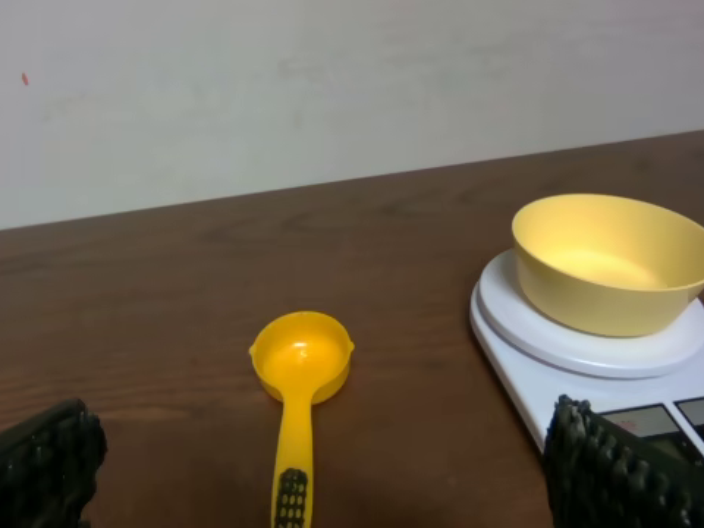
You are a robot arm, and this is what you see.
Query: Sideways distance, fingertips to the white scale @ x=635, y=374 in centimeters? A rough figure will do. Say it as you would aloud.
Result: Eighteen centimetres to the right
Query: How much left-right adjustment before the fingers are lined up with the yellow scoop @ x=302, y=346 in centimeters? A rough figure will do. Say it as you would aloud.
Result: Two centimetres to the left
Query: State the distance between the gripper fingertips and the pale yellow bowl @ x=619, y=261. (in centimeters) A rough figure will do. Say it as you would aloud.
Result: Thirty-two centimetres
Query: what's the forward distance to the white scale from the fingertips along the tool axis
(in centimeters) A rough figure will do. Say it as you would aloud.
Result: Fifteen centimetres
